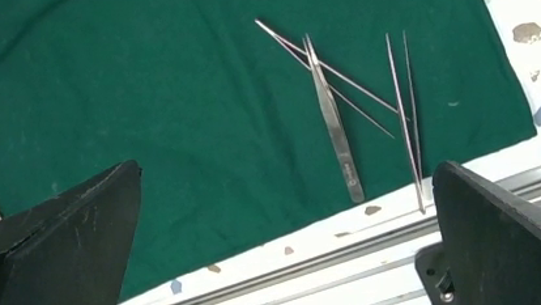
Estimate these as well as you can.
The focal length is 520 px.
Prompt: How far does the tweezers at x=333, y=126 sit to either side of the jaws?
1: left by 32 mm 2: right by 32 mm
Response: 2: right by 32 mm

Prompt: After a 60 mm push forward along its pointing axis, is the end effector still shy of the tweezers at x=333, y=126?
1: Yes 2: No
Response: 1: Yes

